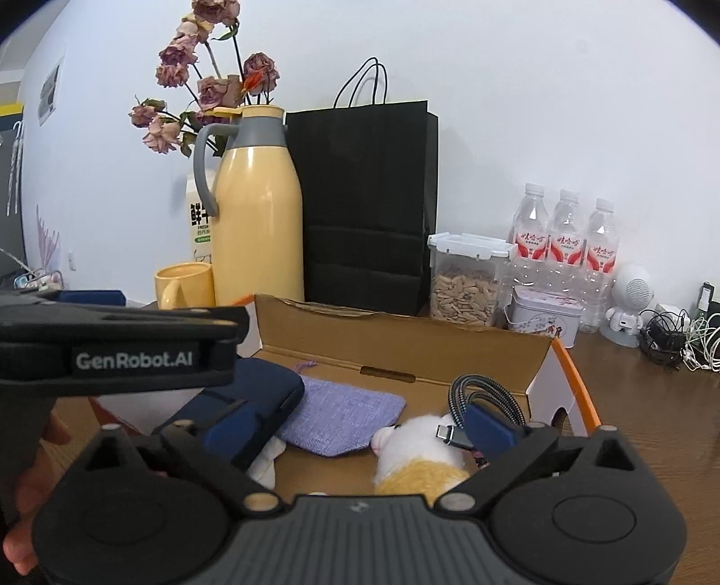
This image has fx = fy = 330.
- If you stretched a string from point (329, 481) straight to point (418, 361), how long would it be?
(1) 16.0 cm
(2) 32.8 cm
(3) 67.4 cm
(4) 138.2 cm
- (1) 16.0 cm
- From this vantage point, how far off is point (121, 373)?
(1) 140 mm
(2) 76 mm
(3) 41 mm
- (2) 76 mm
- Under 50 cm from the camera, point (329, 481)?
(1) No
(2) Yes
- (2) Yes
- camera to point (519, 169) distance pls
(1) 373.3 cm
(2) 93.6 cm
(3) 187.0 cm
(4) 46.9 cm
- (4) 46.9 cm
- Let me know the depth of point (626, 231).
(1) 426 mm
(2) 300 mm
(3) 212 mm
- (1) 426 mm
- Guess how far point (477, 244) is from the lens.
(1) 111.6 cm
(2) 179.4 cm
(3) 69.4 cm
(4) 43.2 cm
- (4) 43.2 cm
